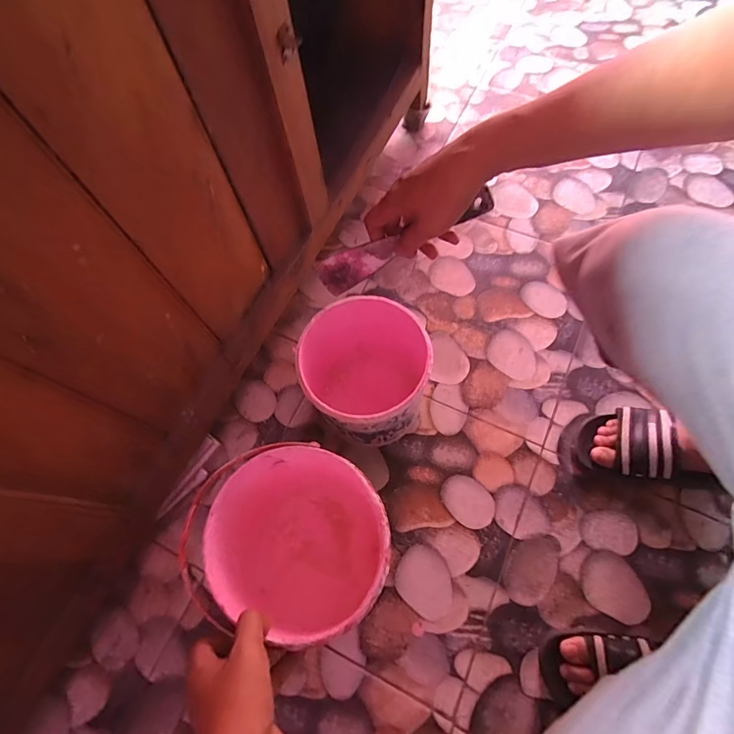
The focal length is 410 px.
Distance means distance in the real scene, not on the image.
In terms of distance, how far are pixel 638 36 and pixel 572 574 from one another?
128.6 cm

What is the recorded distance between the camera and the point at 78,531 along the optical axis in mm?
456

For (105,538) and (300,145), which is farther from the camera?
(300,145)

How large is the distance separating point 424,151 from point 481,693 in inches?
39.19

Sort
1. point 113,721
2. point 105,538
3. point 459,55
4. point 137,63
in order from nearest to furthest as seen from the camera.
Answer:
1. point 137,63
2. point 105,538
3. point 113,721
4. point 459,55

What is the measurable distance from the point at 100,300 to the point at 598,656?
0.71m

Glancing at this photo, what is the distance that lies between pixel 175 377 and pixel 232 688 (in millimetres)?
344

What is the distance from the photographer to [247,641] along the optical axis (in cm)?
32.0

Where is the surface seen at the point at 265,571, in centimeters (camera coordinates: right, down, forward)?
(-13.2, 26.4, 53.3)

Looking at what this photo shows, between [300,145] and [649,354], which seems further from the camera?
[300,145]

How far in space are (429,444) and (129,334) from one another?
45.7 cm

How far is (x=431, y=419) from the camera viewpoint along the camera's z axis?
0.69 m

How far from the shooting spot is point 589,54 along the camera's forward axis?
1003 millimetres

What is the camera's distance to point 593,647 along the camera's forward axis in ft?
1.78

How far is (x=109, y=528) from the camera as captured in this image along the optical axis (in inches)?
19.84

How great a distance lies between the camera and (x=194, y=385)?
55.7 cm

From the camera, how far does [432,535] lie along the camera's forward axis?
625 mm

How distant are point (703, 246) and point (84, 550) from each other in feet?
2.22

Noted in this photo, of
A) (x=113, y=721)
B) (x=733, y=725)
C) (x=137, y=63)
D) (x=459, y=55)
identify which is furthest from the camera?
(x=459, y=55)

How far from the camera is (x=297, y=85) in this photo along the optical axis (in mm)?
496

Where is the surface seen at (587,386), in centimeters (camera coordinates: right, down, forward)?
(37.8, 3.3, 70.6)

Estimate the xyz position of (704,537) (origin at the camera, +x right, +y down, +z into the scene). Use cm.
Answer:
(49.5, 25.0, 60.4)

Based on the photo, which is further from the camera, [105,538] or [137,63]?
[105,538]
